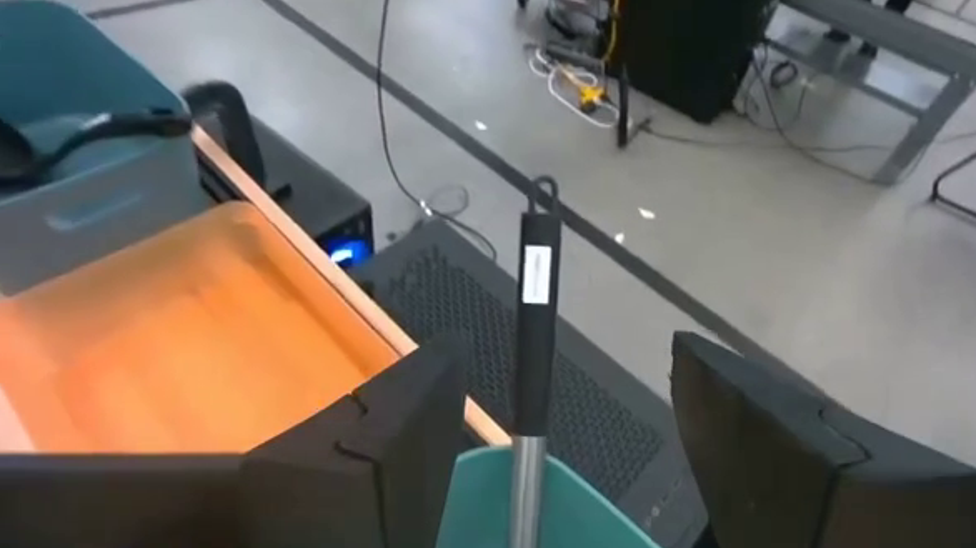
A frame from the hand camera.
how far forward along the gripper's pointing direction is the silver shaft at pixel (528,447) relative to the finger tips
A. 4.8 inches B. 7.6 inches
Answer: A
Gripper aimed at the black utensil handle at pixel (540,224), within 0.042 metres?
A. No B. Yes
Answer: B
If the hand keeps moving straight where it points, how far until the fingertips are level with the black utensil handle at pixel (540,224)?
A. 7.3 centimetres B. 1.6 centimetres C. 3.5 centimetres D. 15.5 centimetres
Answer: D
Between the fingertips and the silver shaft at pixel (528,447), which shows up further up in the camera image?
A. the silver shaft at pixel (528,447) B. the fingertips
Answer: B
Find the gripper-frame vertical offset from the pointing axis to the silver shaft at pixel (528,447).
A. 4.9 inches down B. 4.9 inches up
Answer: A
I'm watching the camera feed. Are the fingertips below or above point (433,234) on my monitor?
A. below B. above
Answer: A
